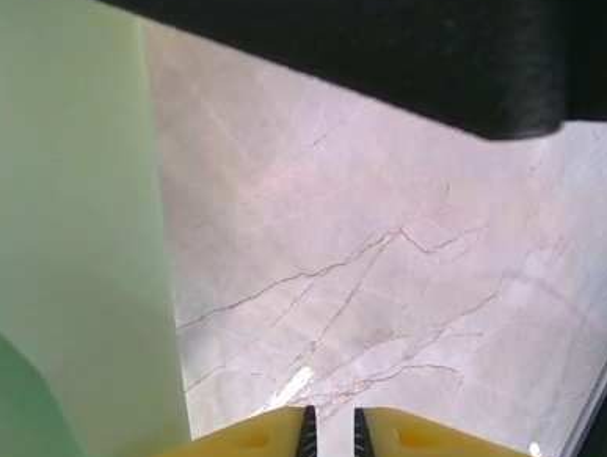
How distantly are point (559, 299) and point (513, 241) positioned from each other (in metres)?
0.056

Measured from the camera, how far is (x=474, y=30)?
3.7cm

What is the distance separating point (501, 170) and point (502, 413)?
0.287ft

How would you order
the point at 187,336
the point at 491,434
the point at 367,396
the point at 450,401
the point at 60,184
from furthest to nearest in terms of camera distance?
the point at 491,434
the point at 450,401
the point at 367,396
the point at 187,336
the point at 60,184

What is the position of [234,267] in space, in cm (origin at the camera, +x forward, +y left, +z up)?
(11.3, 1.2, -0.7)

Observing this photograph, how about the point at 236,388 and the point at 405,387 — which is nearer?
the point at 236,388

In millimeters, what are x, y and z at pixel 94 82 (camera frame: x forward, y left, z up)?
(83, 28, 20)

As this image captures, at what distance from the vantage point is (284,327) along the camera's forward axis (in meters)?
0.125

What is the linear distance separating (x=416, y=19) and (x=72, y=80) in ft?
0.186

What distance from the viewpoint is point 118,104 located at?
0.086 metres

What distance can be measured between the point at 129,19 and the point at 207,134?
2.5cm

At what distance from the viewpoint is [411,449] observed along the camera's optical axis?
7.4cm

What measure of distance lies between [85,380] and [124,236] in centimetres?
2.1

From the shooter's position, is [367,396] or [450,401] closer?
[367,396]

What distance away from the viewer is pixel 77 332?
8.8 centimetres

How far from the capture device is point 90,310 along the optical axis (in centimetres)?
8.9

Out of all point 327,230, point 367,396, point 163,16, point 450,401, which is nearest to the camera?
point 163,16

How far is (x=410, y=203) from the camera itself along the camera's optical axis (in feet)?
0.502

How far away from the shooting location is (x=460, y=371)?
186 millimetres

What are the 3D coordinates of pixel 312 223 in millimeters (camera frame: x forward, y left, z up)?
(127, -2, 1)

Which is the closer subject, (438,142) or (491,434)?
(438,142)

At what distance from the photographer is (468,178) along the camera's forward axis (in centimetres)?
17.3
